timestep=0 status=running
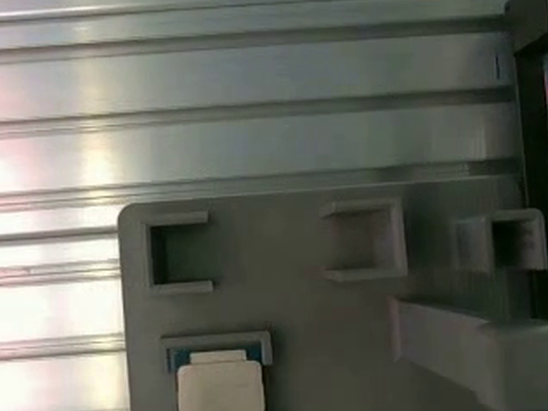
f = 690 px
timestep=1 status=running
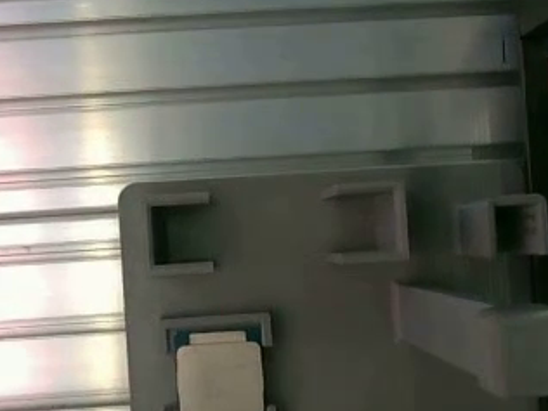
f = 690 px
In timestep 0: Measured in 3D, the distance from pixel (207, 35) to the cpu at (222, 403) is 196 millimetres.
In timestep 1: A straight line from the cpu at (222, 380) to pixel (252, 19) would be 192 millimetres long.
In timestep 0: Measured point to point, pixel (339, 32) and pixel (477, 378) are 212 millimetres apart.
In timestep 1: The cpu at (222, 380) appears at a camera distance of 344 millimetres.
